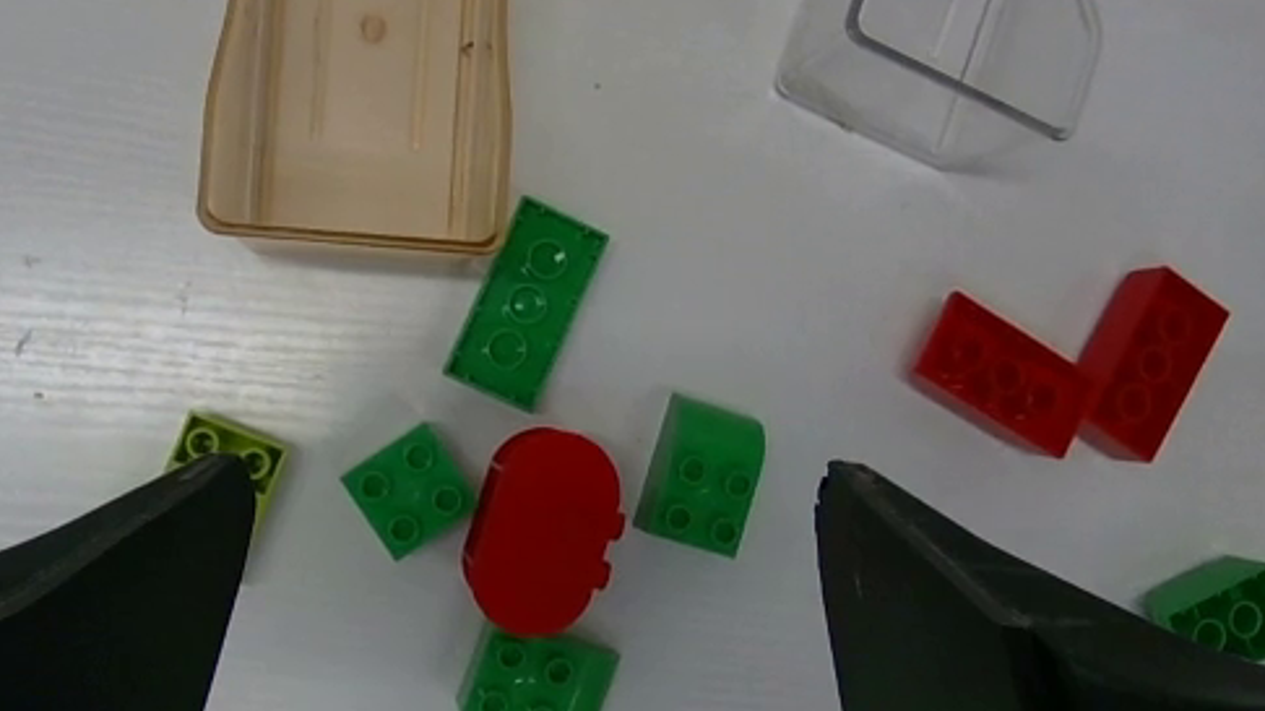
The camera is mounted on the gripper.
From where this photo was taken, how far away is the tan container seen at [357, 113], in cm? about 33.2cm
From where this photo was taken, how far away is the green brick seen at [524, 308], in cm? about 33.3cm
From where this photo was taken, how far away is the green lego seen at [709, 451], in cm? about 33.3cm
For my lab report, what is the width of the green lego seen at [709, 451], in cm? about 3.5cm
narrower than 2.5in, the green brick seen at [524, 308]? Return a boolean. true
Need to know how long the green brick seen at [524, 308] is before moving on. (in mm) about 63mm
